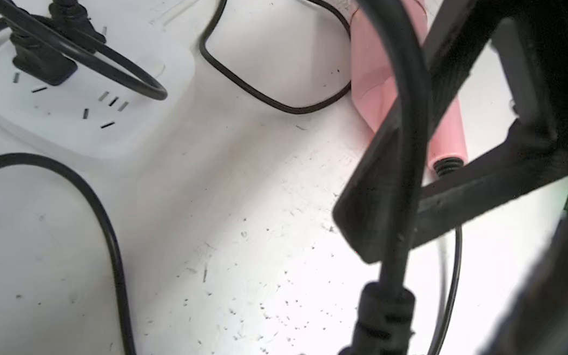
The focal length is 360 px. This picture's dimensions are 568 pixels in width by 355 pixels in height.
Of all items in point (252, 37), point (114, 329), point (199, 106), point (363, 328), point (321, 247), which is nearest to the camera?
point (363, 328)

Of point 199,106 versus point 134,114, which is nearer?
point 134,114

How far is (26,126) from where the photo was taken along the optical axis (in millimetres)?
234

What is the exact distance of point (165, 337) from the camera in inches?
8.96

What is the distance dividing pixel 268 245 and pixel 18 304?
131mm

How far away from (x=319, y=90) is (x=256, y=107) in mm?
56

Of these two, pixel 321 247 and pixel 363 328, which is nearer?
pixel 363 328

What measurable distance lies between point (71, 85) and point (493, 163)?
24.3 cm

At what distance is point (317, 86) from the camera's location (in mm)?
311

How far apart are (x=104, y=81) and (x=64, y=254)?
9.8 centimetres

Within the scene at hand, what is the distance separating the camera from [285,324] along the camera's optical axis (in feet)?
0.775

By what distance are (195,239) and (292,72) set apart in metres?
0.149

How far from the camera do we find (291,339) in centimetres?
23.3

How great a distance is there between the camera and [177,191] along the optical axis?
0.856ft

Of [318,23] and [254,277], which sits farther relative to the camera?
[318,23]

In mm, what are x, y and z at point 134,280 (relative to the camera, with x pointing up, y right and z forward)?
(-56, -83, 238)

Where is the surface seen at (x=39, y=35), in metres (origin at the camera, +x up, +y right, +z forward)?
(0.063, -0.112, 0.199)

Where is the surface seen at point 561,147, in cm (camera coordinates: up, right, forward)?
(0.8, 7.8, 8.9)

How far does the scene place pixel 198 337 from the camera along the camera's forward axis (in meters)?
0.229

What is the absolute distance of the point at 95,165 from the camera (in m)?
0.261

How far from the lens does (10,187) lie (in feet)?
0.821

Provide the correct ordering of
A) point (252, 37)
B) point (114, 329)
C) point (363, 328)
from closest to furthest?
point (363, 328), point (114, 329), point (252, 37)
